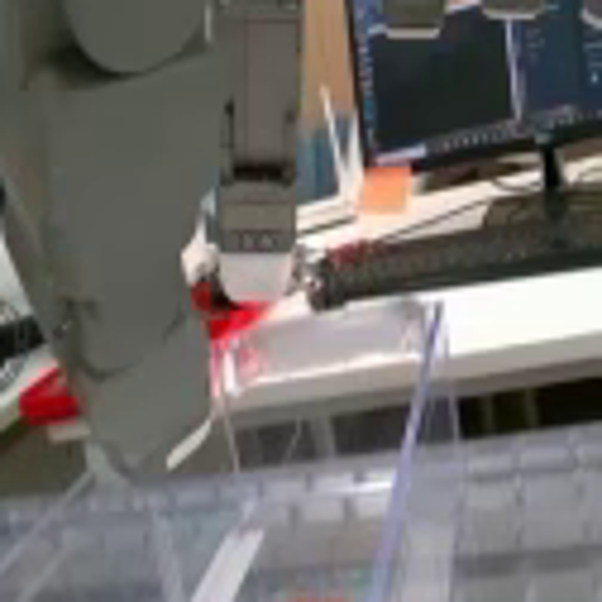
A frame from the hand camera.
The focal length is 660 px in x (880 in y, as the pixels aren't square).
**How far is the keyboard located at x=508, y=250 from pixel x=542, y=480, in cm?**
51.5 cm.

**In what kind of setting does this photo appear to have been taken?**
An indoor workspace with a desk

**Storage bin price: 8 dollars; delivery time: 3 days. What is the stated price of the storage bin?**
8 dollars

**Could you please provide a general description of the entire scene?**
The photo shows a grey robotic mechanism in the upper left, close to the camera, with clear plastic containers in the foreground. Behind them is a white desk holding a dark keyboard and a computer monitor with an orange square near its lower corner. Some bright red items are also visible near the grey mechanism.

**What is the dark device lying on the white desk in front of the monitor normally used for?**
Typing on a computer

